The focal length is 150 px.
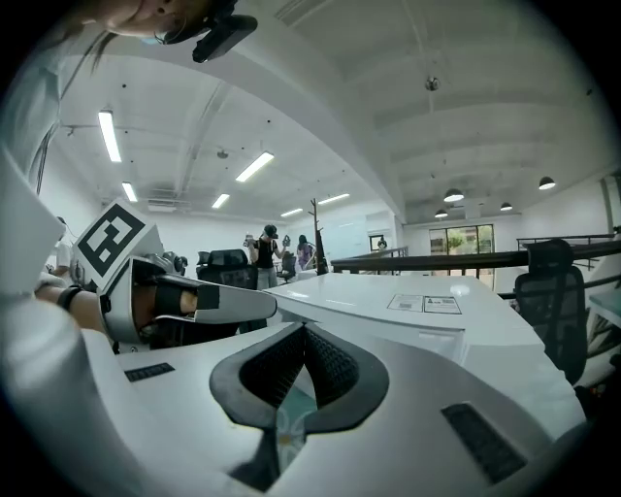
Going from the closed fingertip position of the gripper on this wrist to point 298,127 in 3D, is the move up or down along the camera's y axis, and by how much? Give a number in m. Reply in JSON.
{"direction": "up", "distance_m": 2.332}

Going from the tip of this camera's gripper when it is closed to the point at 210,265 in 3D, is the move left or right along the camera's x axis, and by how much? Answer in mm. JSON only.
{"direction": "left", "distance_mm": 808}

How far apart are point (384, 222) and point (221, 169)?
17.021 ft

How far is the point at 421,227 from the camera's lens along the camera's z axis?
4.53m

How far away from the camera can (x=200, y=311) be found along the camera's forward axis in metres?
0.09

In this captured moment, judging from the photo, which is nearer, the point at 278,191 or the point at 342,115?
the point at 342,115

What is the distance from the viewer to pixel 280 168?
3526mm

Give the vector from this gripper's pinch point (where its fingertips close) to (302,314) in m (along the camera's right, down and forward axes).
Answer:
(-0.004, 0.056, 0.125)

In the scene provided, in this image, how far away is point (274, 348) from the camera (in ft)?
0.24

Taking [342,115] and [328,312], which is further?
[342,115]

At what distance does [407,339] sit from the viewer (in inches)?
4.89

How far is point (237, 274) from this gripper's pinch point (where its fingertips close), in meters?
1.24

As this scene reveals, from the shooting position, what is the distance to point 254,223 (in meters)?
5.97

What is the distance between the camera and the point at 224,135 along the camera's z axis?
7.111ft

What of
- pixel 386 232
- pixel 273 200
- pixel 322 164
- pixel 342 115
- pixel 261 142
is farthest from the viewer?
pixel 273 200

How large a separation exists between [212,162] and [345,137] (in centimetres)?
329.1

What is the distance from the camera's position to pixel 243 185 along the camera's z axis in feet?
13.56

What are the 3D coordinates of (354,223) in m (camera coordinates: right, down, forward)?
(1.627, -0.884, 5.054)

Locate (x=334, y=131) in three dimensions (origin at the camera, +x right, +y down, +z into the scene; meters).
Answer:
(0.229, -1.065, 1.115)

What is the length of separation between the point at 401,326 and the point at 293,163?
3.96 m

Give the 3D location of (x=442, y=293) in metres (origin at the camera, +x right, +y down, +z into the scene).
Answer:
(0.205, 0.069, 0.173)

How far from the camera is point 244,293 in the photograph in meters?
0.12

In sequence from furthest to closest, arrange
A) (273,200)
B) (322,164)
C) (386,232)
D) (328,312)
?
(273,200)
(386,232)
(322,164)
(328,312)

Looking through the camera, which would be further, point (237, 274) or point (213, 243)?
point (213, 243)

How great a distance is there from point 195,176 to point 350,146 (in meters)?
4.08

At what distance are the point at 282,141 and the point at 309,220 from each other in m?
3.22

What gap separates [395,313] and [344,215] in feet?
17.72
